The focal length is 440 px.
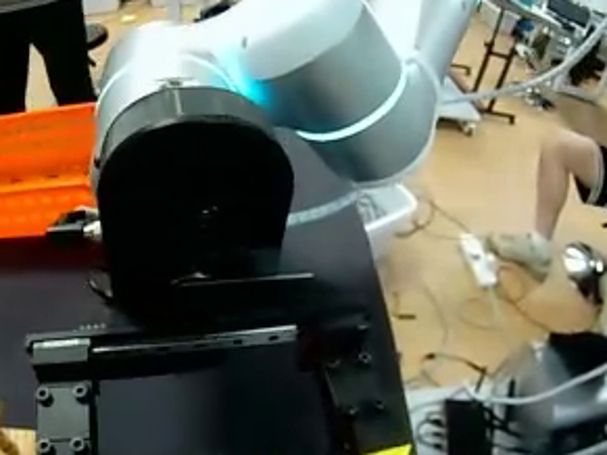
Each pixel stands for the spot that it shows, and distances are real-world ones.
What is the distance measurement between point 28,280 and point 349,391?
1.306ft

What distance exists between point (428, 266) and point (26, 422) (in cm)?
140.6

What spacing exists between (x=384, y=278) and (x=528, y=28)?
350.3 centimetres

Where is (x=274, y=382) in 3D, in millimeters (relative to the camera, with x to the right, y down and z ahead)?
(-24, 137, 375)

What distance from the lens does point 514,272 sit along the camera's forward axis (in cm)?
159.1

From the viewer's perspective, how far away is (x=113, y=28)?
2.732m

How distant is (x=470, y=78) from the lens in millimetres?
2731

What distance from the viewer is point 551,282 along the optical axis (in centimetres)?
160.4

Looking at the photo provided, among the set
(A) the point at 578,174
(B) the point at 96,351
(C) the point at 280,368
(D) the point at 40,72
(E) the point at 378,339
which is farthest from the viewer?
(D) the point at 40,72

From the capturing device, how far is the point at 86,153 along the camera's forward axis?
51.7 cm

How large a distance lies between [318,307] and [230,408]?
0.218m

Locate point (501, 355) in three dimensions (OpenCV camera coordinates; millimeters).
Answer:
(664, 391, 1316)

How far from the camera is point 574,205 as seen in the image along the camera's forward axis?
6.869 ft

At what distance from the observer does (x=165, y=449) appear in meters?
0.317

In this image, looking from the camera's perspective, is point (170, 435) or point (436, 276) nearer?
point (170, 435)

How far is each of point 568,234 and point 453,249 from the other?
0.782m

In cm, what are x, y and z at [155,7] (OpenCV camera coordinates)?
(-107.8, -178.6, 306.1)

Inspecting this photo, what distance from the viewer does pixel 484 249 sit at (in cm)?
163.0

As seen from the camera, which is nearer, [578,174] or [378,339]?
[378,339]

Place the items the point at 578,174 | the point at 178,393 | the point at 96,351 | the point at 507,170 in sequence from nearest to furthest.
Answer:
1. the point at 96,351
2. the point at 178,393
3. the point at 578,174
4. the point at 507,170

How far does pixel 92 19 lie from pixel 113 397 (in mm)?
3385

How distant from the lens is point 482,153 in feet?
7.010

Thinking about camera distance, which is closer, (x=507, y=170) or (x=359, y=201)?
(x=359, y=201)
